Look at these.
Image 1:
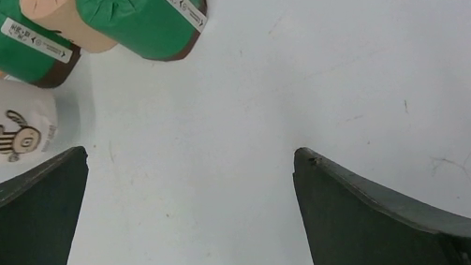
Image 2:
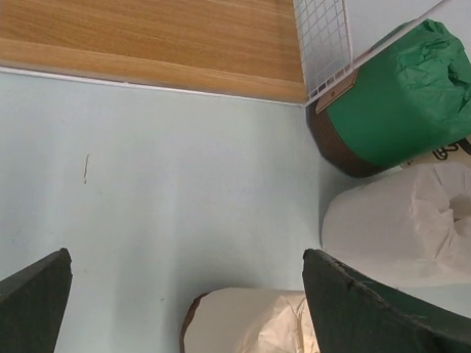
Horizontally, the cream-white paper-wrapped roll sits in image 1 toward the left.
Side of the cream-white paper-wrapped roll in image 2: right.
